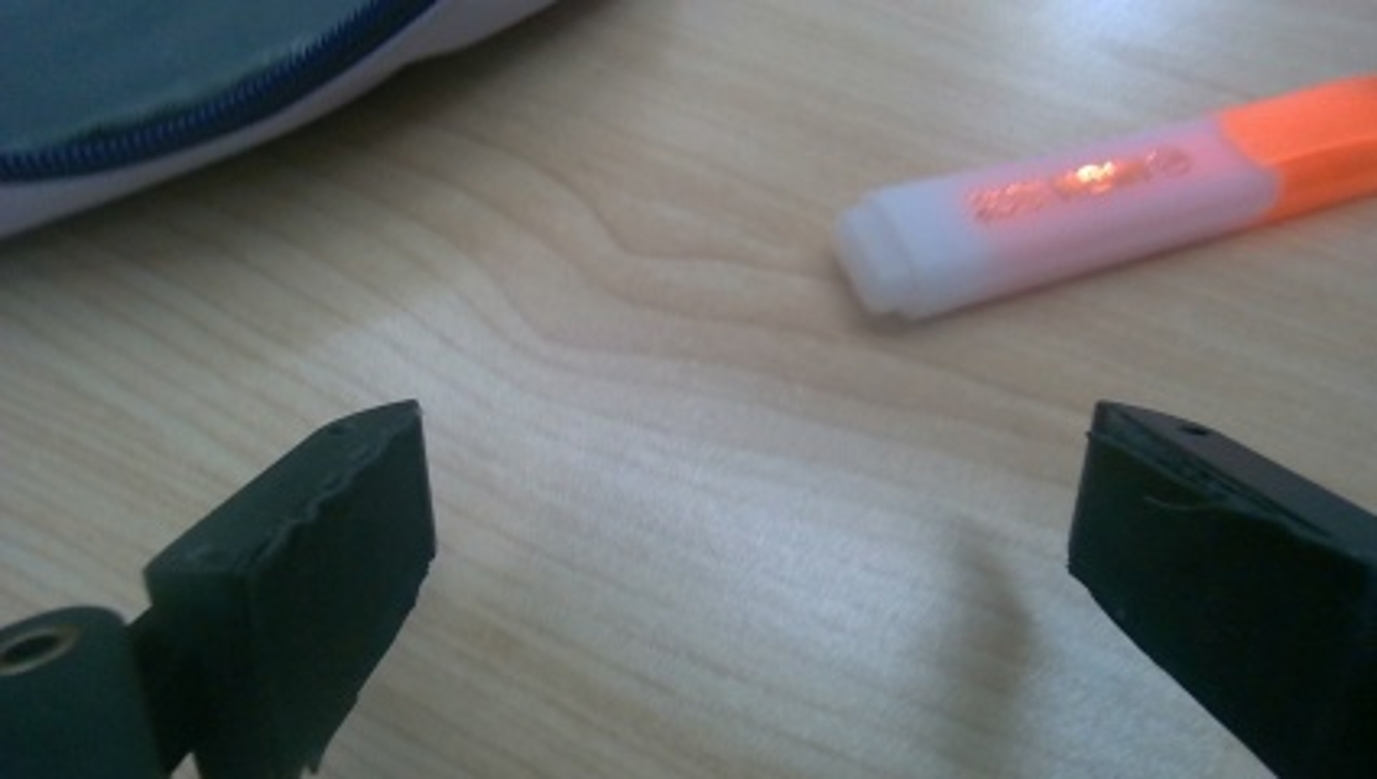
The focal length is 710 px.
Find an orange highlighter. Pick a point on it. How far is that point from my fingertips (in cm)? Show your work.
Where the fingertips would meet: pixel (742, 430), depth ≈ 11.2 cm
Orange highlighter: pixel (1102, 196), depth ≈ 12.8 cm
Forward = object depth - fingertip depth = 12.8 - 11.2 = 1.6 cm
Right of the fingertips ≈ 6.7 cm
Down from the fingertips ≈ -4.2 cm
Distance = √(forward² + right² + down²) = √(1.6² + 6.7² + (-4.2)²) = 8.1 cm
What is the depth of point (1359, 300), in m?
0.13
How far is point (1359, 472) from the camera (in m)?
0.12
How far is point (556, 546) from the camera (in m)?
0.11
